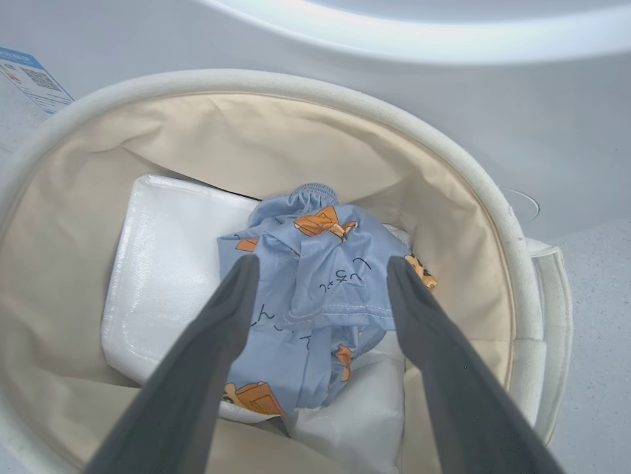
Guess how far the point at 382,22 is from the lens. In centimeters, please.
Its depth is about 18.2 centimeters.
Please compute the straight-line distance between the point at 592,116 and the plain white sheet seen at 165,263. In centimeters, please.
Straight line: 32.5 centimeters.
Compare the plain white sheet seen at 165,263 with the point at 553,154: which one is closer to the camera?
The point at 553,154 is the nearer one.
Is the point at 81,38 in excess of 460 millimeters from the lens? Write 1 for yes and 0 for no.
0
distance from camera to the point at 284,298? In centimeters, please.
That's 22.6 centimeters.
